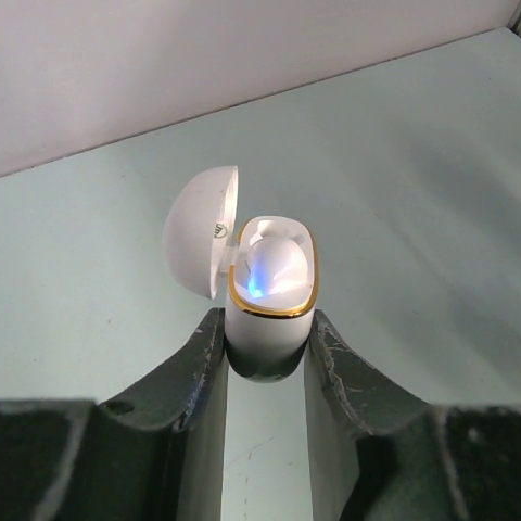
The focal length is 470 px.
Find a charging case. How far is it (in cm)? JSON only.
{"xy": [262, 257], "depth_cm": 11.0}
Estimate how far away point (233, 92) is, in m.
0.622
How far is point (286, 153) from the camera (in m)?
0.596
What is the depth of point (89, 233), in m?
0.500
